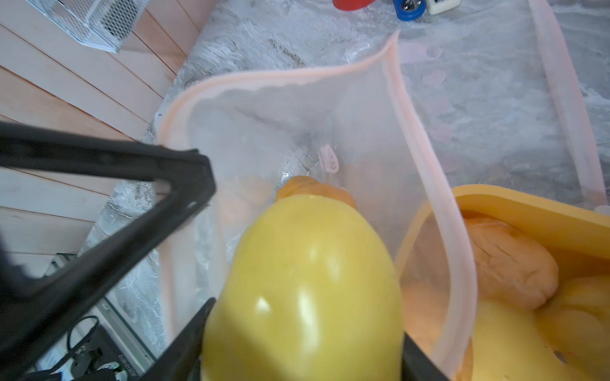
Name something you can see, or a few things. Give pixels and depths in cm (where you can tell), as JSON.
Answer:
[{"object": "tray", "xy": [528, 205], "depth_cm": 15.4}, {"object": "smooth pale yellow potato", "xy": [306, 263]}]

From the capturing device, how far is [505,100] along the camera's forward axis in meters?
0.24

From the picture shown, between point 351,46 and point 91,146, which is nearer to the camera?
point 91,146

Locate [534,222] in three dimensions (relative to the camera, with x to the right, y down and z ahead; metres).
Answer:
(0.185, 0.025, 0.163)

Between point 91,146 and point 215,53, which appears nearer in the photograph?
point 91,146

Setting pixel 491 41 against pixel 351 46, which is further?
pixel 351 46

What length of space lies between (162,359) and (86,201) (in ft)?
1.95

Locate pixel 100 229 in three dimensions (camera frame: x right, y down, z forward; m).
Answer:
(-0.386, 0.079, 0.429)

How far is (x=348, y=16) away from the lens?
1.200 feet

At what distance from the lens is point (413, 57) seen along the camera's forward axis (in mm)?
300

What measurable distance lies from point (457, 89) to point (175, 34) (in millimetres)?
598

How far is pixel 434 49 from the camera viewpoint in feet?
0.96

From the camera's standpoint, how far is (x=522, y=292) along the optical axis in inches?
6.19

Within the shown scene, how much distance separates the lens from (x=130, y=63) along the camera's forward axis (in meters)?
0.46

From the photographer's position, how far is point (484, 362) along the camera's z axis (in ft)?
0.62

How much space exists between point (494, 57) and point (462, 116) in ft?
0.28

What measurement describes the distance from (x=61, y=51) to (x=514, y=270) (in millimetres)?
679

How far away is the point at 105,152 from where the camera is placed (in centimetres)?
6.4
